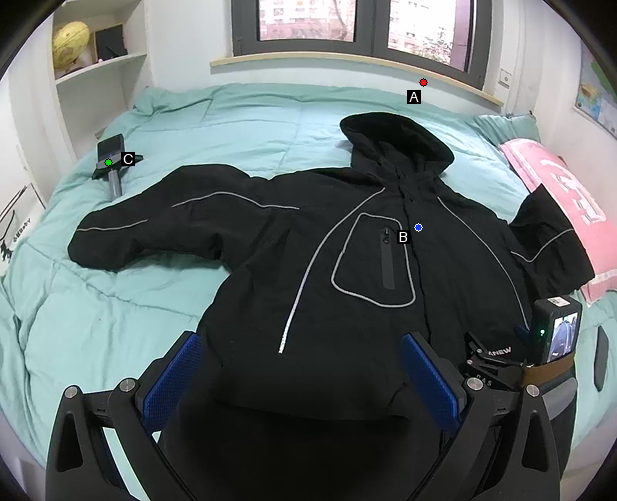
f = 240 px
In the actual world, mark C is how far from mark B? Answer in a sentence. In the real scene, mark C and mark B are separated by 73.2 cm, point to point.
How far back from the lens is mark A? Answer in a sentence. The estimated depth of mark A from the camera is 68.3 cm.
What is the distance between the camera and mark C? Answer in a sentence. In this image, the depth of mark C is roughly 43.0 cm.
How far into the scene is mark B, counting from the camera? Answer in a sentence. Seen from the camera, mark B lies at a depth of 36.3 cm.
